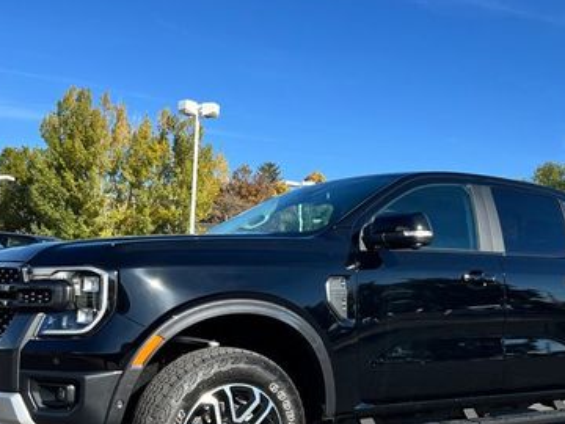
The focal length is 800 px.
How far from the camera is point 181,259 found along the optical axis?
376cm

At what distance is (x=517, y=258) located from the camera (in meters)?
4.88

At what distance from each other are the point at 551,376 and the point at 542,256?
2.49 ft

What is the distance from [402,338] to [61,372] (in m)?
1.74

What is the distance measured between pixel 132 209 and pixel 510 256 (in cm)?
3603

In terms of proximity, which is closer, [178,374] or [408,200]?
[178,374]

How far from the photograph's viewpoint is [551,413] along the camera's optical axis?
4772 millimetres

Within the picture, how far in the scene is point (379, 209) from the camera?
451cm

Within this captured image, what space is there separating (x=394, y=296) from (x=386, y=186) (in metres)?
0.73

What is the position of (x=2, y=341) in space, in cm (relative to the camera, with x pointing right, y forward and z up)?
(-129, 375, -60)

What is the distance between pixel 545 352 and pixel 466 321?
0.70 meters

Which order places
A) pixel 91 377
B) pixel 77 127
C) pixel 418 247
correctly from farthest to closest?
pixel 77 127 → pixel 418 247 → pixel 91 377

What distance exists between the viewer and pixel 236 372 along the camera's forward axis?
372cm

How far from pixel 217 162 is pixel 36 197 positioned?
8.89m

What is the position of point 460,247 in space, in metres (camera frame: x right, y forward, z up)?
(1.06, 4.72, -0.21)

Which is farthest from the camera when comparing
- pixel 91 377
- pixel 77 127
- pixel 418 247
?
pixel 77 127

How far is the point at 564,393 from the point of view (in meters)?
4.98

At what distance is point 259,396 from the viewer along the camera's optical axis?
379 centimetres

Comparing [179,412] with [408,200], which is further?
[408,200]

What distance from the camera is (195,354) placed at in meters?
3.74

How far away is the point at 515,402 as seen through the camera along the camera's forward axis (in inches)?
187

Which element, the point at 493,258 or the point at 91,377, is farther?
the point at 493,258

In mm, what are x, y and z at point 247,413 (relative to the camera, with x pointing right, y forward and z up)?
(-167, 3757, -953)
